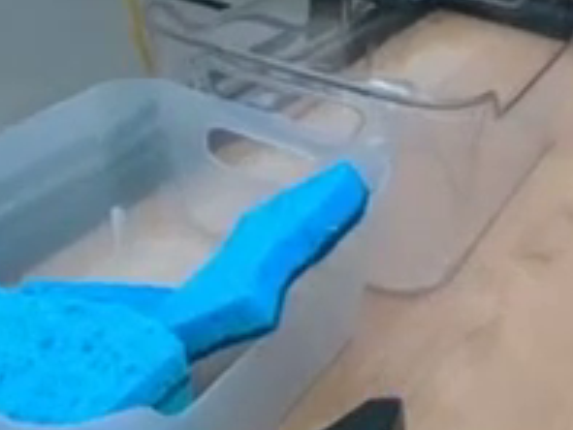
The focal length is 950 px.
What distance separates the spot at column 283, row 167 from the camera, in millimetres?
Looks like 428 millimetres.
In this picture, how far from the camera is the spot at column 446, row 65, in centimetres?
About 69.2 centimetres.
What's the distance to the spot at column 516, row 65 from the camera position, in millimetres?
Its depth is about 699 millimetres.
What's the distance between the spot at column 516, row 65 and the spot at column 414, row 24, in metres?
Somewhere around 0.096 metres.
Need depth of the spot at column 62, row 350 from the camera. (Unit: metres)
Roughly 0.321 metres.
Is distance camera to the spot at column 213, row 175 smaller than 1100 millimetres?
Yes
